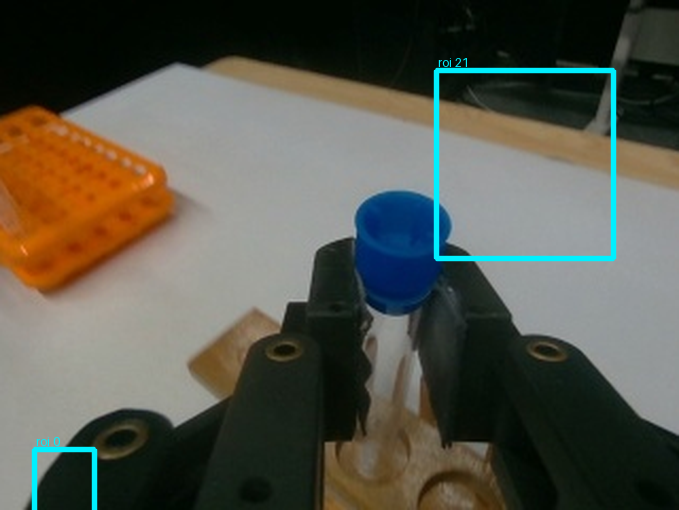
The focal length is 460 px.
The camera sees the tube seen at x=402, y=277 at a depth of 3 inches.
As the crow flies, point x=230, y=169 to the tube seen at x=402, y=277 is 15 inches.
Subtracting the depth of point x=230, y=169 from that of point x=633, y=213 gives -4 inches.
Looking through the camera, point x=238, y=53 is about 62 inches away.
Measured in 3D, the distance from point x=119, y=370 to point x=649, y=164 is 18 inches.
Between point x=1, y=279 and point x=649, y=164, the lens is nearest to point x=1, y=279.
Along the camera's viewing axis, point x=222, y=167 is 18 inches out.
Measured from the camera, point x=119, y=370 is 11 inches away.
